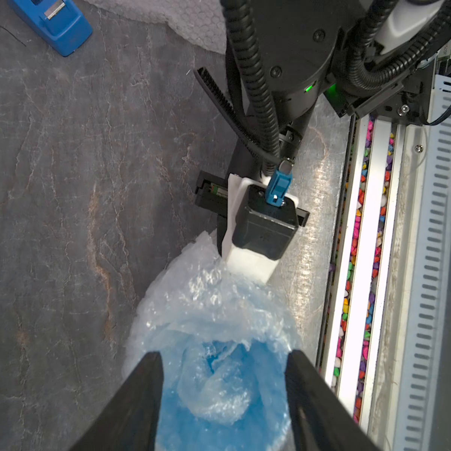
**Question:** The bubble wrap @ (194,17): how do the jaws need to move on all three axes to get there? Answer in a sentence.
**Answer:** Move 3.2 centimeters to the left, 16.3 centimeters up and 34.7 centimeters forward.

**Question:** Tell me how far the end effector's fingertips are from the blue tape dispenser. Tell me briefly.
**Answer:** 38.3 centimeters.

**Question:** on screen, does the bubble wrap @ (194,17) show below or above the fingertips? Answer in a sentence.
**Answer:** The bubble wrap @ (194,17) appears above the fingertips in the photo.

